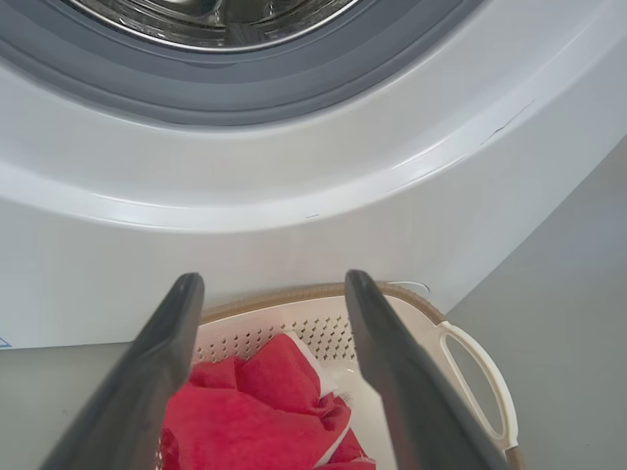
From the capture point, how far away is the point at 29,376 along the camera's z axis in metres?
0.35

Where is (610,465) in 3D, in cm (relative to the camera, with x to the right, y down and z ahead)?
(30.3, 23.6, 37.7)

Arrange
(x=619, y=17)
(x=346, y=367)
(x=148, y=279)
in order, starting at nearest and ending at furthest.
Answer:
(x=619, y=17) → (x=148, y=279) → (x=346, y=367)

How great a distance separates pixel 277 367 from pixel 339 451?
0.294 ft

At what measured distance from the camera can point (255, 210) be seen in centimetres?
27.8

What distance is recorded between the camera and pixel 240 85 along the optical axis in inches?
9.35

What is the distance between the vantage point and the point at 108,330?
0.34 meters

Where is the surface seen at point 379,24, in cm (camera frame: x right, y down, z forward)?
(4.0, -12.9, 22.9)

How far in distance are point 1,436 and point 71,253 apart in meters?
0.24

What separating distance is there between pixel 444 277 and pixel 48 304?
1.267 feet

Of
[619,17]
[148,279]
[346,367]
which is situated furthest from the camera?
[346,367]

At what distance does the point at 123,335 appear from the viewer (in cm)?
35.6

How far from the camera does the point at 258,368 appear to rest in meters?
0.33

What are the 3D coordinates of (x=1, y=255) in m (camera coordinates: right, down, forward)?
(-0.226, 0.014, 0.237)

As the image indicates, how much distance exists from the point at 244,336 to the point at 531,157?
0.921ft

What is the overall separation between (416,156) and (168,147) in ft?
0.58

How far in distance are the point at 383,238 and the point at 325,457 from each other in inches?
7.36

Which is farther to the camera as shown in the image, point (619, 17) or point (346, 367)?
point (346, 367)

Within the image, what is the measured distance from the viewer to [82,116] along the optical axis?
0.20 meters

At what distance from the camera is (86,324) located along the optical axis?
1.082ft

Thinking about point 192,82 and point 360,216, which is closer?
point 192,82

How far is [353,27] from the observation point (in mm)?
239
